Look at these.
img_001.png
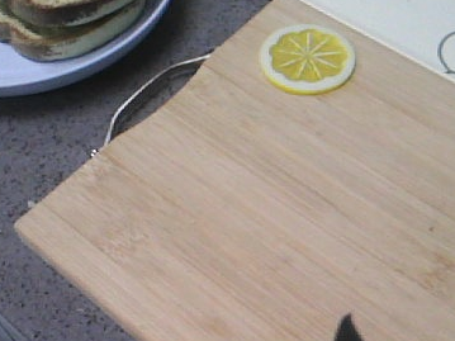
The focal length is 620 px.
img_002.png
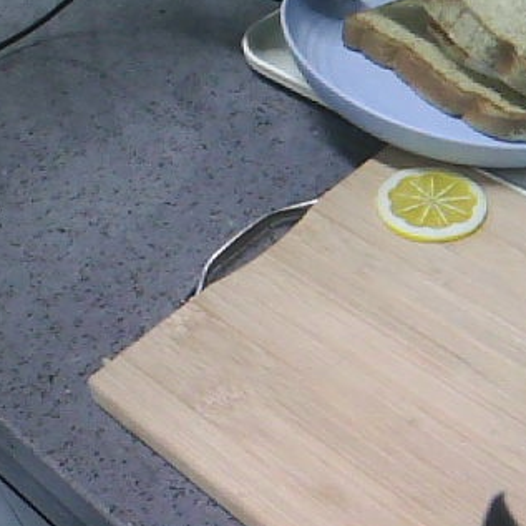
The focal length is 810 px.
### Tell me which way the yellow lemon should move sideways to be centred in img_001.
left

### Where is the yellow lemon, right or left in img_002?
right

